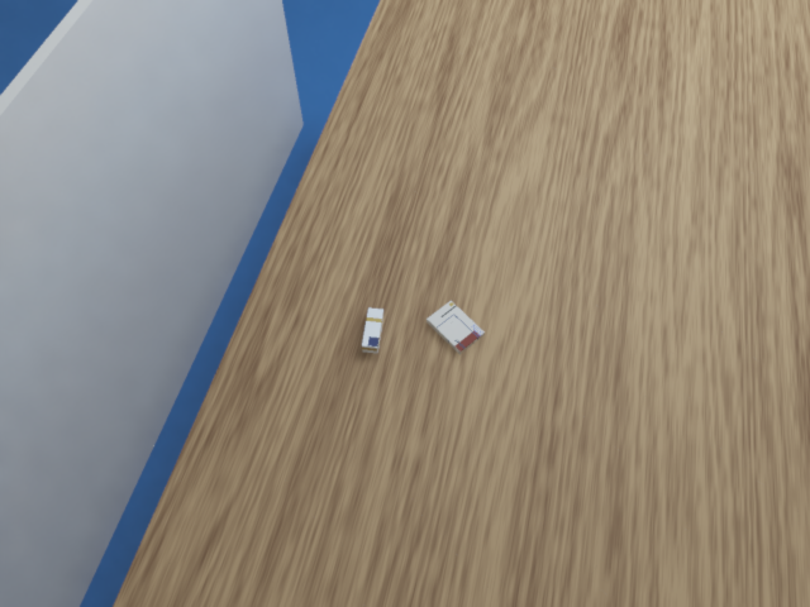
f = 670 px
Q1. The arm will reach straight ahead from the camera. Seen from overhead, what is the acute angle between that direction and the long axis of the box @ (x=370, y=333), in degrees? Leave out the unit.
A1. 7

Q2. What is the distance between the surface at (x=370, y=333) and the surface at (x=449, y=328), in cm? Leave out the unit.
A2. 11

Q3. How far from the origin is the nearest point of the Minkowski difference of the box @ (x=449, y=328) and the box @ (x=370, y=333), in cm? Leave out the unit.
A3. 6

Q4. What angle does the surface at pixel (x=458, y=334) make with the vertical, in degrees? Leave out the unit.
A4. 90

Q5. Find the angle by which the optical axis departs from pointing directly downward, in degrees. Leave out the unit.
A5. 31

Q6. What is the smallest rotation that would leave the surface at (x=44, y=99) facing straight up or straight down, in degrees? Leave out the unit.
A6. 90

